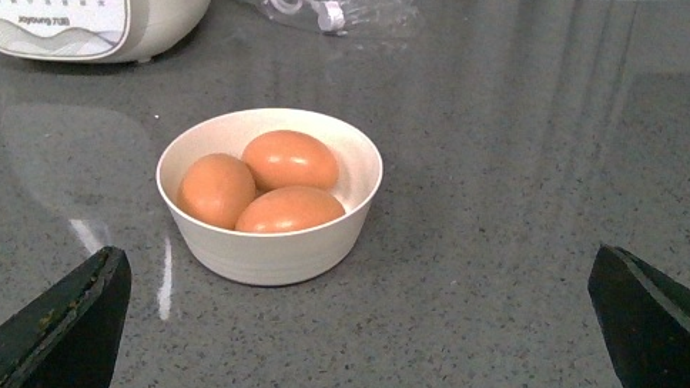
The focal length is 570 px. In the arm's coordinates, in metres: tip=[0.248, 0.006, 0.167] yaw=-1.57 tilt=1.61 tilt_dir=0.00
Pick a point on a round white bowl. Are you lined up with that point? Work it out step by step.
Round white bowl: pixel (270, 246)
Where the gripper would land if lowered straight down: below the image
Gap right in the image ≈ -0.025 m
Gap up in the image ≈ 0.129 m
Image right, in the arm's axes = (cos(yaw), sin(yaw)) = (cos(-1.57), sin(-1.57)) = (0.001, -1.000)
Image up, in the arm's axes = (-sin(yaw), cos(yaw)) = (1.000, 0.001)
Move = gap right · image right + gap up · image up = -0.025 · (0.001, -1.000) + 0.129 · (1.000, 0.001) = (0.129, 0.025) m
Goal = tip + move = (0.248, 0.006) + (0.129, 0.025) = (0.377, 0.031) m
Distance to move = √(0.129² + 0.025²) = 0.131 m
Lined up (within 0.02 m)? 0.131 ≥ 0.02, so no
